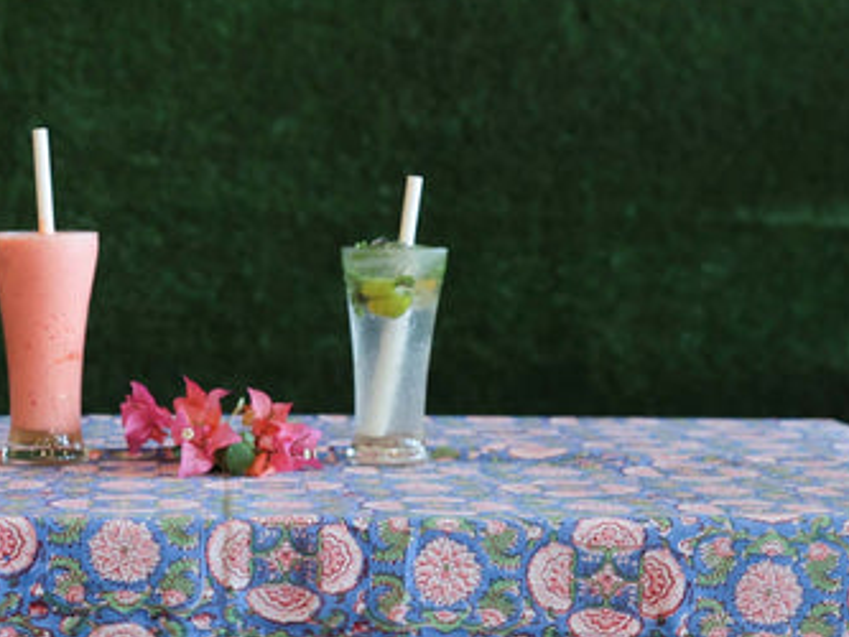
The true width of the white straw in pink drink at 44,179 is 0.01 m.
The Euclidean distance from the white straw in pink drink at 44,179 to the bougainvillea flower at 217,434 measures 0.22 m.
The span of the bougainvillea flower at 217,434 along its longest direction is 0.13 m.
